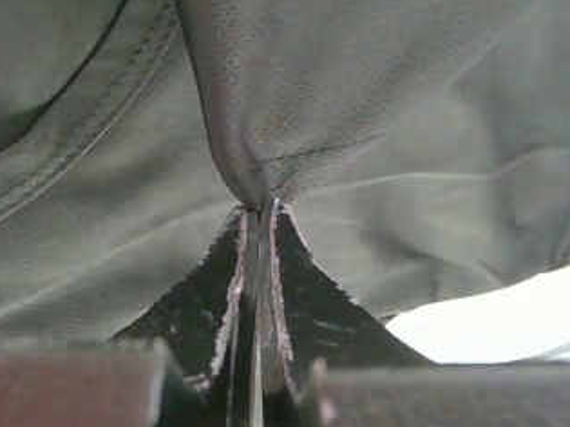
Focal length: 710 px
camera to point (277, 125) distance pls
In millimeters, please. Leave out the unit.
159

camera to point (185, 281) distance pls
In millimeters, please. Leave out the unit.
103

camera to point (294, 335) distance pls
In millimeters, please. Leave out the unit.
84

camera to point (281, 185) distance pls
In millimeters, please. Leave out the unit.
159

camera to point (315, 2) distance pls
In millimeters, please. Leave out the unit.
158

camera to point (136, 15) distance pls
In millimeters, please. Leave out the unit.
163

